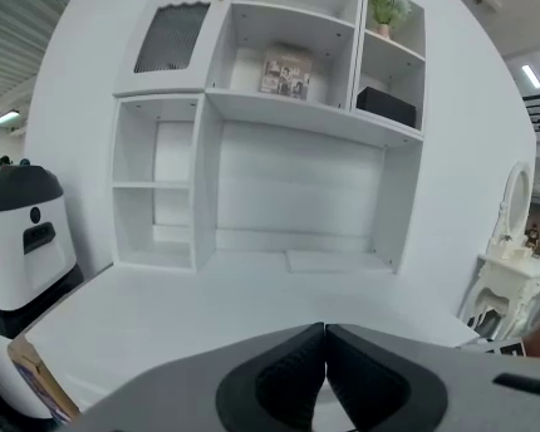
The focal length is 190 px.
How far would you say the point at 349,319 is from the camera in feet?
1.17

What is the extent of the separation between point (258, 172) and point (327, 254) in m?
0.43

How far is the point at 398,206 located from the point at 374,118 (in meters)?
0.34

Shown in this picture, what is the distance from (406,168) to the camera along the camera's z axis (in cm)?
56.4

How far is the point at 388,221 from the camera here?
0.65 meters

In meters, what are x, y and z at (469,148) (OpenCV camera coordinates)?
(1.080, -0.426, 0.676)

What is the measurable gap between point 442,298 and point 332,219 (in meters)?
1.04

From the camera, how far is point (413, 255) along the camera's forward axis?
30.99 inches

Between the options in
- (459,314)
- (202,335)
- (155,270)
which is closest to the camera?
(202,335)

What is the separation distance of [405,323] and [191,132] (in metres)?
0.92

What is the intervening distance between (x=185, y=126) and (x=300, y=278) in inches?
27.39

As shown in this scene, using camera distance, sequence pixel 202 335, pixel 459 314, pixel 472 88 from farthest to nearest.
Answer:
1. pixel 459 314
2. pixel 472 88
3. pixel 202 335

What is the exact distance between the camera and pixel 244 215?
77.3cm

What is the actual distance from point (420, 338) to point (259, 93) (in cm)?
70.5

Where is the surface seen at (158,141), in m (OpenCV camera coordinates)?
(-0.444, -0.292, 0.715)

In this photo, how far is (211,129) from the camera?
58.7 cm

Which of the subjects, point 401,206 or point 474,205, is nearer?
point 401,206

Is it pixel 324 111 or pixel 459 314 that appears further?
pixel 459 314

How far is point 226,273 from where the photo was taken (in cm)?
57.1

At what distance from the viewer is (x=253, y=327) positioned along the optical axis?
0.35m

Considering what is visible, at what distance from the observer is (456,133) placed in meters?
0.66

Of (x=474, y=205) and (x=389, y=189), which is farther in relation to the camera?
(x=474, y=205)

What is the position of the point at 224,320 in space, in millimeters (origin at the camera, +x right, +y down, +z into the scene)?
(-102, 211, 363)
